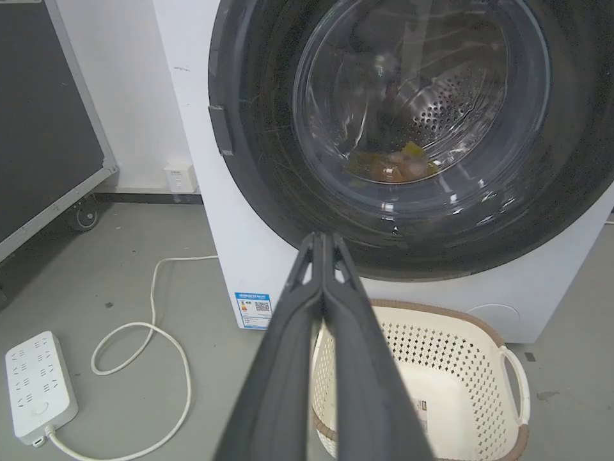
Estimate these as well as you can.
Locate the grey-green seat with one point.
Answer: The camera can't see the grey-green seat from here.
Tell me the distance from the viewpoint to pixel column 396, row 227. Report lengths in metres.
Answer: 0.450 m
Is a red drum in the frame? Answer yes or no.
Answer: no
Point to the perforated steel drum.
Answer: column 457, row 96
